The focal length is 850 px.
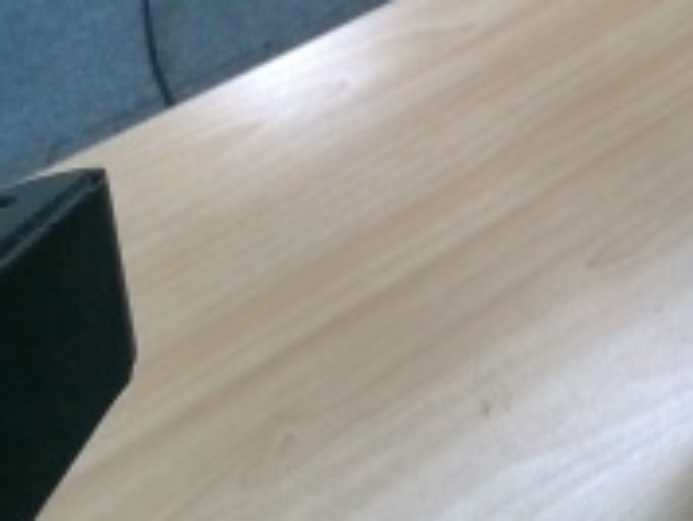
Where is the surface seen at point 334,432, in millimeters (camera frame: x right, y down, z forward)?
(-3, 72, 364)

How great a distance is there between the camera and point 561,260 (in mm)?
391

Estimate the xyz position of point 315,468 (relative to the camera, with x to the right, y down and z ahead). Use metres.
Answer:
(-0.011, 0.084, 0.357)

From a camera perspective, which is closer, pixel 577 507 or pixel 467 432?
pixel 577 507

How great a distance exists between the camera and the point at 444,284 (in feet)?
1.294

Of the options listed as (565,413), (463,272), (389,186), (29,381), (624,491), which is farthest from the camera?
(389,186)

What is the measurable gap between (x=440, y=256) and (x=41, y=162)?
106.1 cm

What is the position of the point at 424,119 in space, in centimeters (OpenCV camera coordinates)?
(4.3, -7.5, 45.1)

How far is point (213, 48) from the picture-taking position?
56.05 inches

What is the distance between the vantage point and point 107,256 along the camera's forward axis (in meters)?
0.095

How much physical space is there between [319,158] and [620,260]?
0.163 metres

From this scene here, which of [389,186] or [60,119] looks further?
[60,119]

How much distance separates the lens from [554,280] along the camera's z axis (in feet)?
1.270

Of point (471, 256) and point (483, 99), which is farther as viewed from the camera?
point (483, 99)

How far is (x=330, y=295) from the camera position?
0.401 meters

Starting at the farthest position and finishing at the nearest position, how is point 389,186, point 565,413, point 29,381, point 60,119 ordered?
point 60,119
point 389,186
point 565,413
point 29,381

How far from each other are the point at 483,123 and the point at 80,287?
1.231ft

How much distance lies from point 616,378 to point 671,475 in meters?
0.047

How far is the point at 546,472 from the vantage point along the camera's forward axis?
34.0cm

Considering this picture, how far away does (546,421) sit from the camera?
351 mm

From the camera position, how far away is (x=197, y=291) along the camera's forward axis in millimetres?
414

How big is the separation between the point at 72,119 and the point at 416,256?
109.1 centimetres

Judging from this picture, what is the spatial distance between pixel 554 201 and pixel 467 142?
0.189 ft
